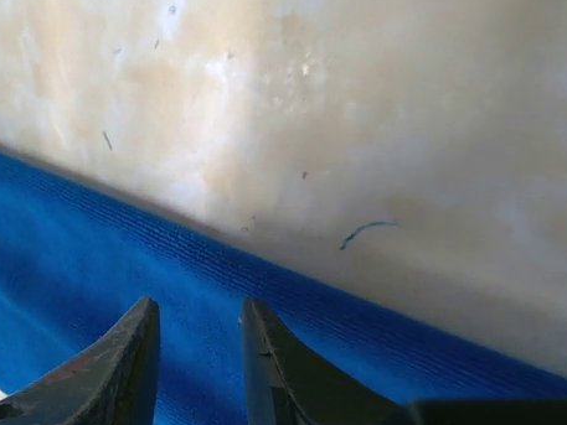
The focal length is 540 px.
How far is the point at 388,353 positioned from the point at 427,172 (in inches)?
1.88

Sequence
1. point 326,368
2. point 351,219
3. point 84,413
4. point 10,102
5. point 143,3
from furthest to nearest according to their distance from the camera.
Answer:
point 10,102, point 143,3, point 351,219, point 326,368, point 84,413

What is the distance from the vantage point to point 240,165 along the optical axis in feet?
0.534

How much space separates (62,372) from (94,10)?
0.137 m

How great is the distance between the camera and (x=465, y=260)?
133mm

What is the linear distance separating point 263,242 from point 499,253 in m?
0.066

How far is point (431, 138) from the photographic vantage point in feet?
0.430

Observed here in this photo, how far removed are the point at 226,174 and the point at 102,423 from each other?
0.104 metres

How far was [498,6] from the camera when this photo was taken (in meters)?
0.117

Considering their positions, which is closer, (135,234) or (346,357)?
(346,357)

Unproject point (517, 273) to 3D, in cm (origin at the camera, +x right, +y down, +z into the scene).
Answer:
(5.2, 1.4, 12.8)

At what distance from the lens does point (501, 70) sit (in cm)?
12.0

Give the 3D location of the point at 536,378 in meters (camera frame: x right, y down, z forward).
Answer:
(0.057, 0.038, 0.128)

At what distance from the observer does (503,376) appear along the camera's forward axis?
130 mm

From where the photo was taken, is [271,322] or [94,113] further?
[94,113]

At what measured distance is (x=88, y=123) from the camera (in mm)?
196

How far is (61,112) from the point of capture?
204 millimetres

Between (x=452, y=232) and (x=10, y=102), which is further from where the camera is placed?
(x=10, y=102)

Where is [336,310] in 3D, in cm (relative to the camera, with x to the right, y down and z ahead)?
(1.4, 2.7, 15.1)

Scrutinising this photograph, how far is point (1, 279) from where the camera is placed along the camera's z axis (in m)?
0.246

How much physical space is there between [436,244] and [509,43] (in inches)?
1.87

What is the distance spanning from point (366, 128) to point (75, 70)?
0.117m

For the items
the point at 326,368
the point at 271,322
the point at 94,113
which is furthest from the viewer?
the point at 94,113
